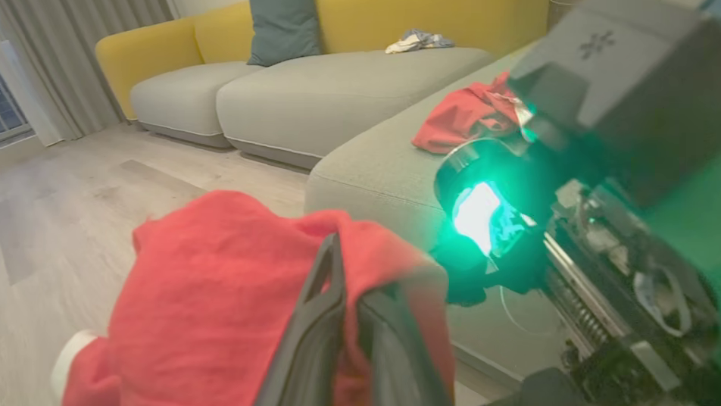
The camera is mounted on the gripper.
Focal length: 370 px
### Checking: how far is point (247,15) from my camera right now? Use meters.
That's 2.206 meters.

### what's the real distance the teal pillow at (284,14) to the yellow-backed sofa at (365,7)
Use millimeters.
463 millimeters

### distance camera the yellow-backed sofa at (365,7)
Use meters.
Estimated at 1.666 meters.

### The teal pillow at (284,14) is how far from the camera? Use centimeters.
Estimated at 186.8 centimeters.

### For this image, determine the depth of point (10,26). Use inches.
Point (10,26) sits about 107.4 inches away.

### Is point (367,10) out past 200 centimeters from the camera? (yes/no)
no

